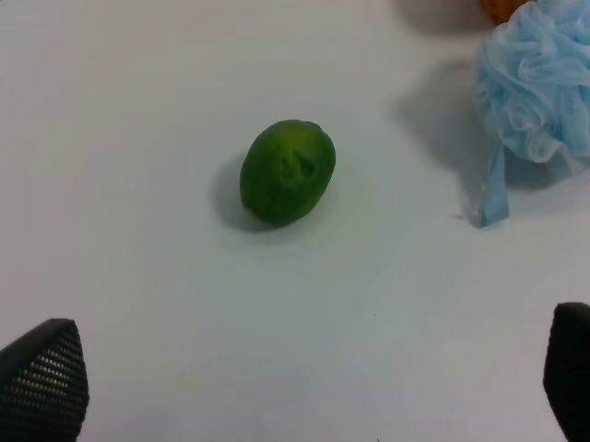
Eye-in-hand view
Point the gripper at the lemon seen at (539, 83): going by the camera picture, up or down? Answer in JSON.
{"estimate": "up"}
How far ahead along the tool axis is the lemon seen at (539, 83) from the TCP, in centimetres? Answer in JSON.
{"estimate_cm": 19.0}
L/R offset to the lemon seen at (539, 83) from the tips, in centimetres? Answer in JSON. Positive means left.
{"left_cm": -12.7}
